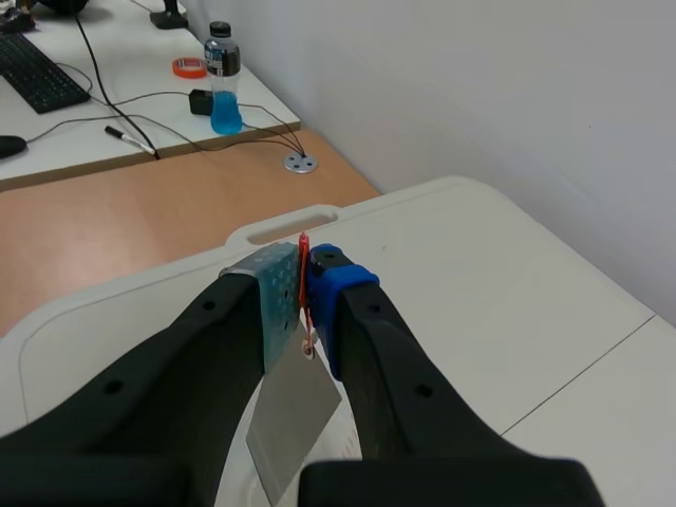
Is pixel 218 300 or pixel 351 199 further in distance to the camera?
pixel 351 199

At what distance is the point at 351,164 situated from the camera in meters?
0.925

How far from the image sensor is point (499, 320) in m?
0.390

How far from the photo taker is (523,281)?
42.9 centimetres

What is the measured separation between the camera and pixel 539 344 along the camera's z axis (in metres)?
0.376

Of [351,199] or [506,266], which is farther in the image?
[351,199]

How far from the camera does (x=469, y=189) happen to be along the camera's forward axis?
0.532m

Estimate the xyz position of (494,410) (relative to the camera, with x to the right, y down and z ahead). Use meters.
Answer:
(0.120, 0.126, 0.326)

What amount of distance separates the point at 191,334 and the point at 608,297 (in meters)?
0.467

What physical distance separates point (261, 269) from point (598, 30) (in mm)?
515

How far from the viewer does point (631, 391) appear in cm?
35.5

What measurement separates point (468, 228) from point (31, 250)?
25.88 inches

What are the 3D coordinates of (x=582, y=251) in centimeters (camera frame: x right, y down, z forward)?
(31.9, 0.1, 54.9)

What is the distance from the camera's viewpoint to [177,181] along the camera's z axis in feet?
2.642

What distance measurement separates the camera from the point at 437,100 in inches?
26.01

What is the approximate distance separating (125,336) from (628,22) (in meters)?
0.565

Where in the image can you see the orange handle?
(304, 259)

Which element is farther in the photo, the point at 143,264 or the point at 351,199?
the point at 351,199
